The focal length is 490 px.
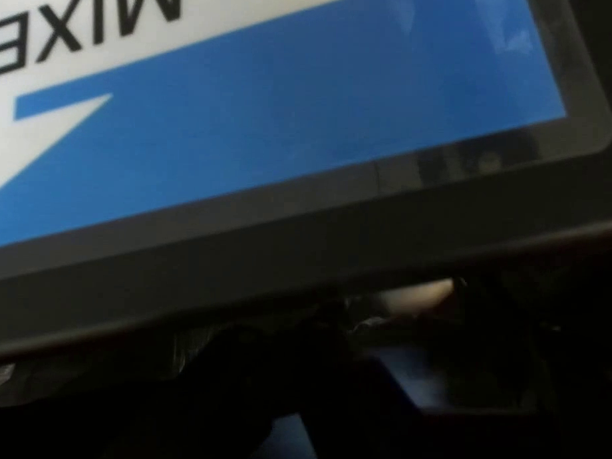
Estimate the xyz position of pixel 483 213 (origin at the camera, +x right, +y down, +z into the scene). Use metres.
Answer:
(0.032, -0.003, 0.087)

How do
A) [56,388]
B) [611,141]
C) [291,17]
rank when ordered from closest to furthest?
[611,141] < [291,17] < [56,388]

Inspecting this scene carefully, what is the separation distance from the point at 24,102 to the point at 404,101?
0.092 metres

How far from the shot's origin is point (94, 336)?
0.103m

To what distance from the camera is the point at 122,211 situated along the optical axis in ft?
0.347

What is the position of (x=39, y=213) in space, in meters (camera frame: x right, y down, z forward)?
(-0.060, -0.004, 0.111)

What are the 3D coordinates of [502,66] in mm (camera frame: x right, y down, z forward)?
(38, -31, 93)

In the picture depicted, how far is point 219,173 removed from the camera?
0.102 m

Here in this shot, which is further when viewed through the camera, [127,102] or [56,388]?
[56,388]

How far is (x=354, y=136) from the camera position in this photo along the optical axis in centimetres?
9.7

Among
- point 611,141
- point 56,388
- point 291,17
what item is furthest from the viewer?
point 56,388

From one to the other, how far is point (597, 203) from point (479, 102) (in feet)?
0.091

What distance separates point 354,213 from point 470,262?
2.3cm

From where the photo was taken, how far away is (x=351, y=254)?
91 millimetres

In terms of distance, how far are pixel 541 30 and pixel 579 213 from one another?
37 millimetres

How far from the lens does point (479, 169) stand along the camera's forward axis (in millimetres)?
89

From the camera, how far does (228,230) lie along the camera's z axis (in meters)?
0.098

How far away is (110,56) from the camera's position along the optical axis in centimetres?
11.8

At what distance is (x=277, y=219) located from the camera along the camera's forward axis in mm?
96

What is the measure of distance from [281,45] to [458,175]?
0.049m

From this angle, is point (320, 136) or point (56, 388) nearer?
point (320, 136)
